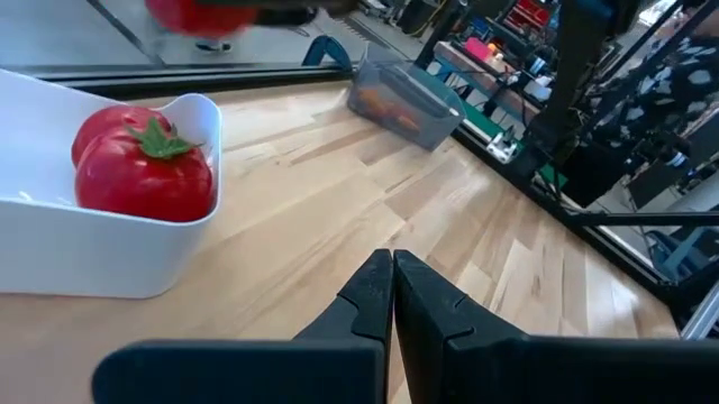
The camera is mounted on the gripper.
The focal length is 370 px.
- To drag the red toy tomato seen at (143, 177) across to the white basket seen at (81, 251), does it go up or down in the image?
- down
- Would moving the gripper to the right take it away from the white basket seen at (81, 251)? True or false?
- true
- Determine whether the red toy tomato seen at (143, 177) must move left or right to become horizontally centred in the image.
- right
